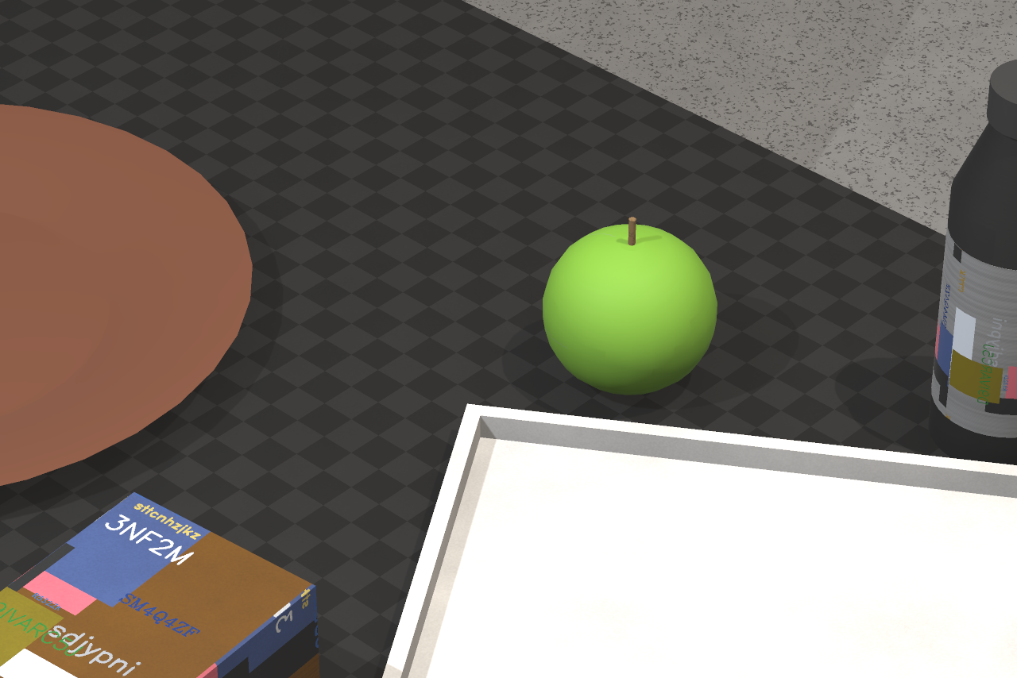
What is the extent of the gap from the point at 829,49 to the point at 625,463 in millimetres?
2007

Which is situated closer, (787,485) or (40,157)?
(787,485)

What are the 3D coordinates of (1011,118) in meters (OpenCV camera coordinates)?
(0.160, -0.070, 1.078)

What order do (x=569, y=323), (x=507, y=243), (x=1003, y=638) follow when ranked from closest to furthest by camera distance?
(x=1003, y=638) < (x=569, y=323) < (x=507, y=243)

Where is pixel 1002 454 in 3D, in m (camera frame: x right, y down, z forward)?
(0.167, 0.039, 1.144)

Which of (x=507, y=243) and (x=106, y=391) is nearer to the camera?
(x=106, y=391)

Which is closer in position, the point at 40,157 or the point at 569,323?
the point at 569,323

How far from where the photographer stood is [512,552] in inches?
43.70

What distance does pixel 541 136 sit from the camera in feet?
4.315

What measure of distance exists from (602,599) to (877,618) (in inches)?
3.47

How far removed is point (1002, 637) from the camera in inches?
42.40

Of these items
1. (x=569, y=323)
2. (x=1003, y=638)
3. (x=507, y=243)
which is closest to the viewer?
(x=1003, y=638)

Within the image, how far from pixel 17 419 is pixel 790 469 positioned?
26.4 cm

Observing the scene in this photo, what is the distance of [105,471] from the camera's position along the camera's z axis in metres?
1.148

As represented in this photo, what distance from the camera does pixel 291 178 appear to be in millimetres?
1291

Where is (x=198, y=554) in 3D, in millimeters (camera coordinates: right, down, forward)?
(-92, 64, 1007)

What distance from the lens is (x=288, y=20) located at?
138.4 cm

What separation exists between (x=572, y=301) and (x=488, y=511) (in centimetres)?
8.1

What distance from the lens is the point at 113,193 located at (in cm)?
126.2

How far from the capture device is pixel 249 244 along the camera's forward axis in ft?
4.121

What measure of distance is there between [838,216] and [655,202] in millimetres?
69

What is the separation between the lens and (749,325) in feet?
3.990

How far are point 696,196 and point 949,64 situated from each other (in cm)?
185.2
